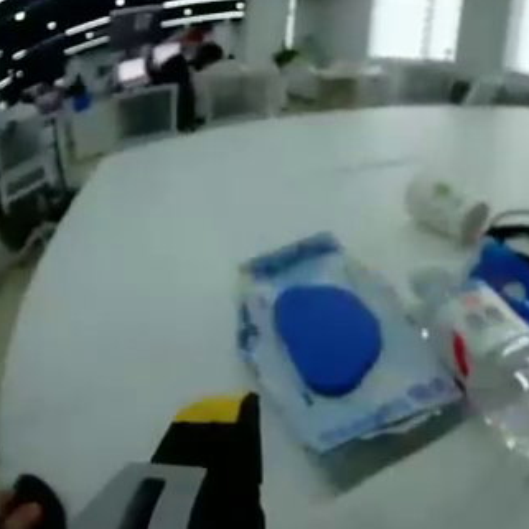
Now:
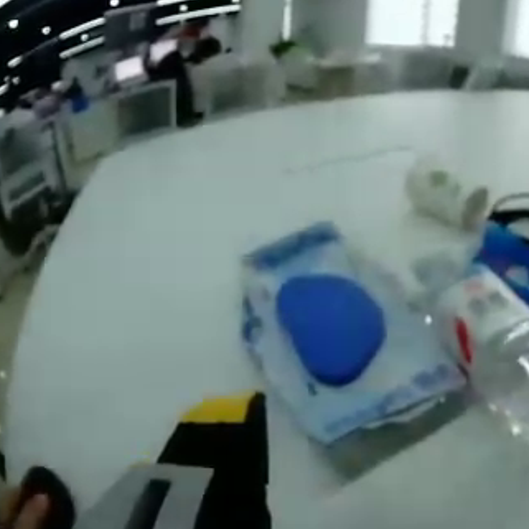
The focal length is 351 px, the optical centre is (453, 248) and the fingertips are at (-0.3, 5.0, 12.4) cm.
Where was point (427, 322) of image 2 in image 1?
[424, 335]
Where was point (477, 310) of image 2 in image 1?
[474, 324]
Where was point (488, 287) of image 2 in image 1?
[485, 302]
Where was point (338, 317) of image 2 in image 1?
[335, 328]
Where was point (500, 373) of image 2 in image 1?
[496, 387]
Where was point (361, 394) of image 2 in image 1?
[357, 405]
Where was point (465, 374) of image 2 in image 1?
[461, 388]
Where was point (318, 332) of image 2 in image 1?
[315, 342]
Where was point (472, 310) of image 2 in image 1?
[469, 324]
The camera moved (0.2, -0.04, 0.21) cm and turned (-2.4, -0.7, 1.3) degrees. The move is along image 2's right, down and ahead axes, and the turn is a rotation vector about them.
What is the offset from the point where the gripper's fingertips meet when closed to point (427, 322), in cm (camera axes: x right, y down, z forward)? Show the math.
In image 1: (424, 335)
Lens distortion: small
Corrected for the turn = (424, 335) rotated by (2.4, 0.7, -1.3) degrees = (430, 320)
Disparity in x = 430 − 427 = 3 px, too small to triangulate
Depth by eye ≈ 25.5 cm
Right of the camera = (x − centre x) × depth ÷ focal length = (427 − 453) × 25.5 ÷ 351 = -1.9 cm
Down from the camera = (y − centre y) × depth ÷ focal length = (322 − 248) × 25.5 ÷ 351 = 5.4 cm
Offset = (right, down, depth) − fingertips = (-1.9, 5.4, 25.5) − (-0.3, 5.0, 12.4) = (-1.6, 0.4, 13.1) cm
Between the fingers? no
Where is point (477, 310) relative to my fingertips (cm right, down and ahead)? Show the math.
In image 1: (474, 324)
Lens distortion: small
Corrected for the turn = (474, 324) rotated by (2.4, 0.7, -1.3) degrees = (480, 308)
Disparity in x = 480 − 477 = 3 px, too small to triangulate
Depth by eye ≈ 21.1 cm
Right of the camera = (x − centre x) × depth ÷ focal length = (477 − 453) × 21.1 ÷ 351 = 1.4 cm
Down from the camera = (y − centre y) × depth ÷ focal length = (310 − 248) × 21.1 ÷ 351 = 3.7 cm
Offset = (right, down, depth) − fingertips = (1.4, 3.7, 21.1) − (-0.3, 5.0, 12.4) = (1.7, -1.3, 8.7) cm
Between the fingers? no
